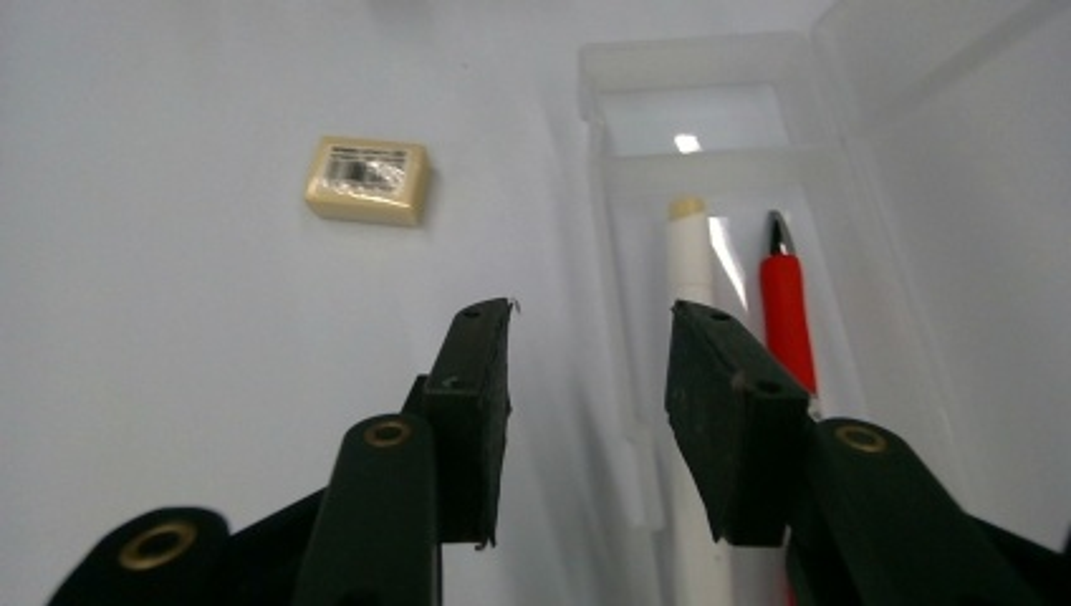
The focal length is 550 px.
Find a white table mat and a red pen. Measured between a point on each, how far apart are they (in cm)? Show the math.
White table mat: pixel (162, 380), depth ≈ 15.4 cm
Red pen: pixel (786, 309), depth ≈ 14.9 cm
Difference across the image ≈ 17.5 cm
Depth difference = 15.4 - 14.9 = 0.5 cm
Total distance = √(difference across the image² + depth difference²) = √(17.5² + 0.5²) = 17.5 cm
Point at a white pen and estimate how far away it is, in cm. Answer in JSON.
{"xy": [688, 271], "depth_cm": 15.8}
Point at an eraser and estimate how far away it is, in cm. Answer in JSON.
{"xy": [367, 180], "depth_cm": 16.1}
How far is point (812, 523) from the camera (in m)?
0.066
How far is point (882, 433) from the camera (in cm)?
6.8
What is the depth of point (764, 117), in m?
0.183
